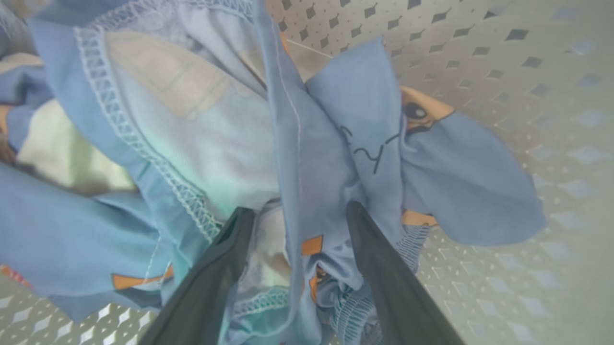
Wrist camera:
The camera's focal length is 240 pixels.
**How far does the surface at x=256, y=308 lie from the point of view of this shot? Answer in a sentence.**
The camera sees the surface at x=256, y=308 at a depth of 3.7 inches.

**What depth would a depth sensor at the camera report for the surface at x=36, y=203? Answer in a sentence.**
The range from the camera to the surface at x=36, y=203 is 3.3 inches.

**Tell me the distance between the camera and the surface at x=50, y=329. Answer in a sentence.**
The distance from the camera to the surface at x=50, y=329 is 5.1 inches.

